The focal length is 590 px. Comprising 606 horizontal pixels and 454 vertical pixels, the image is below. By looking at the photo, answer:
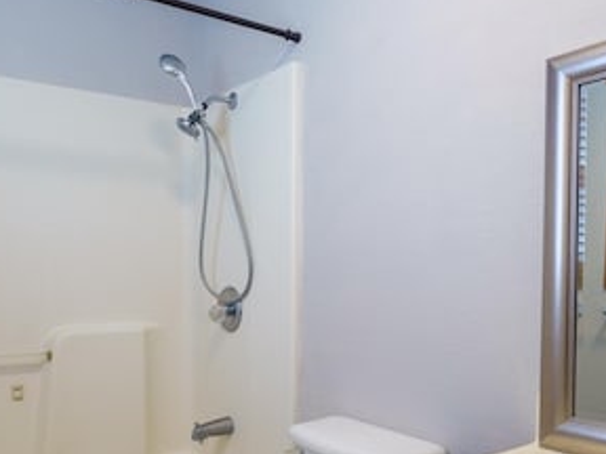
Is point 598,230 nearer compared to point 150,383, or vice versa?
point 598,230

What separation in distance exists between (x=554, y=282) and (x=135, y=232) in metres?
1.78

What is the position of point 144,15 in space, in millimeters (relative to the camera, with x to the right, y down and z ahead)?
(-670, -884, 2565)

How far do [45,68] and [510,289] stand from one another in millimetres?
1937

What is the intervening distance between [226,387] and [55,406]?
0.64 m

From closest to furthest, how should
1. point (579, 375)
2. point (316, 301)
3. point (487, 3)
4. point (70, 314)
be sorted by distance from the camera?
point (579, 375), point (487, 3), point (316, 301), point (70, 314)

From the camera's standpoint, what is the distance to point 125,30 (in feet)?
8.29

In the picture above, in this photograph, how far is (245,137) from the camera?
7.50ft

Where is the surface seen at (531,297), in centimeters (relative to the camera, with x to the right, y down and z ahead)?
(51, 16, 130)

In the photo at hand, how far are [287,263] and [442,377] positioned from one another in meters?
0.72

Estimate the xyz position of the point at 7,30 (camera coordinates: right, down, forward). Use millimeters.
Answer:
(-1106, -728, 2275)

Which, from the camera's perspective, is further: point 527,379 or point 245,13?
point 245,13

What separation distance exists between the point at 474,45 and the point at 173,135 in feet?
4.97

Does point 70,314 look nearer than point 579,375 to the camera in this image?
No

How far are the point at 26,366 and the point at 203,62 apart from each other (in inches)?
57.4

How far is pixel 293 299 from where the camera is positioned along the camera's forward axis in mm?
1995

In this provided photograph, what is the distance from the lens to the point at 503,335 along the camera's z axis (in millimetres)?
1344

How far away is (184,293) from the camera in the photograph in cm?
261

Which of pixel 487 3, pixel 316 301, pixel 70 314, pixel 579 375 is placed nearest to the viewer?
pixel 579 375

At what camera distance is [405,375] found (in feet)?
5.21

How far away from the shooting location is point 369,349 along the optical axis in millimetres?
1711

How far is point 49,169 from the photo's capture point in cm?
232

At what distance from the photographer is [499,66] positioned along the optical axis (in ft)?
4.62
